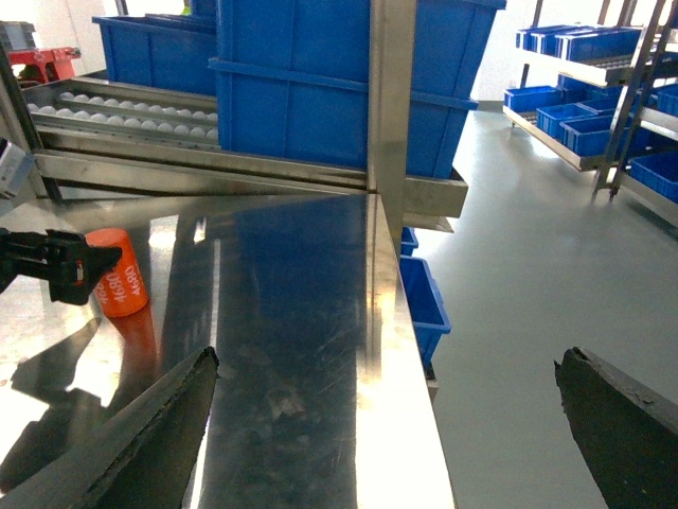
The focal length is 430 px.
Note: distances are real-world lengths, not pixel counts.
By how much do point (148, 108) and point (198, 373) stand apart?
3.887ft

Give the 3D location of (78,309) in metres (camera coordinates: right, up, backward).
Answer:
(-0.291, -0.051, -0.460)

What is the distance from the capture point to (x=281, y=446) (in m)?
0.313

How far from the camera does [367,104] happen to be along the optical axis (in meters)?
0.767

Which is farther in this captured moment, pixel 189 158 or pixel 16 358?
pixel 189 158

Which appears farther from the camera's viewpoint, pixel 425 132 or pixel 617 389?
pixel 425 132

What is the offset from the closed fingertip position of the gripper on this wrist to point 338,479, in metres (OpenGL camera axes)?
(-0.014, -0.126, -0.189)

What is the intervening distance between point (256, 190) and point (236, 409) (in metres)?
0.500

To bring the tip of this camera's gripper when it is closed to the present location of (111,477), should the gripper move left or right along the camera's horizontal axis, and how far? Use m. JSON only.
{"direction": "left", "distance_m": 0.045}

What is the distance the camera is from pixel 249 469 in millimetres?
296

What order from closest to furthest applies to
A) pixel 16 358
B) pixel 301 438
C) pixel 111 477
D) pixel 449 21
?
pixel 111 477 → pixel 301 438 → pixel 16 358 → pixel 449 21

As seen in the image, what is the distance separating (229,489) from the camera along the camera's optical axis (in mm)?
284

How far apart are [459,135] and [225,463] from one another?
689 mm

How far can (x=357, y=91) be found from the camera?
756 mm

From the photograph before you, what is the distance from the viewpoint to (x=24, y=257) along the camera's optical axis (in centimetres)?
34.5

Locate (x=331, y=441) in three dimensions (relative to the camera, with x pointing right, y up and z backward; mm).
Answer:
(-11, -134, -317)

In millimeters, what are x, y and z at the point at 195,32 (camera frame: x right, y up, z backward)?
(-399, 611, -1116)

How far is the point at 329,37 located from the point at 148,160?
0.390m

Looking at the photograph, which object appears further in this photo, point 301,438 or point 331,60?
point 331,60

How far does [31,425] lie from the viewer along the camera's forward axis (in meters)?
0.327

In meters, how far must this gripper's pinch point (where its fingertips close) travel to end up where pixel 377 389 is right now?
0.275

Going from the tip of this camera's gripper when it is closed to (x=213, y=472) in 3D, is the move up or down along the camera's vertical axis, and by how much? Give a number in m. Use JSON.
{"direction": "down", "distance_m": 0.124}

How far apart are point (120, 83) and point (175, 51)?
0.595 ft

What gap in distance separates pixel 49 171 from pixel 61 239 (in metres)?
0.492

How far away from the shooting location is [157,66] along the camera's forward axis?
3.802ft

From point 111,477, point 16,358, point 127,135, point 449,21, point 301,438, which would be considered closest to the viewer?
point 111,477

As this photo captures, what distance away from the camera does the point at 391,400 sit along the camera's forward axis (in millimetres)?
352
